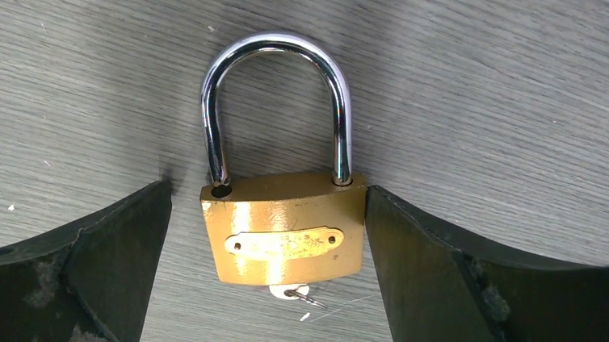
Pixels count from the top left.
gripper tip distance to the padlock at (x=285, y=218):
19 millimetres
